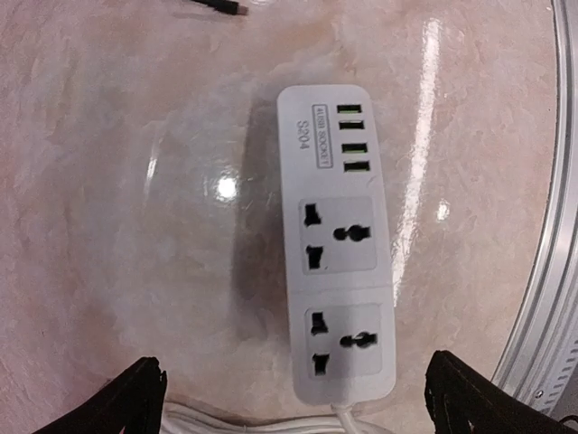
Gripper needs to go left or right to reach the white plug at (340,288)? Right
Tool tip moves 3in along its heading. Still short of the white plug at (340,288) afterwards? No
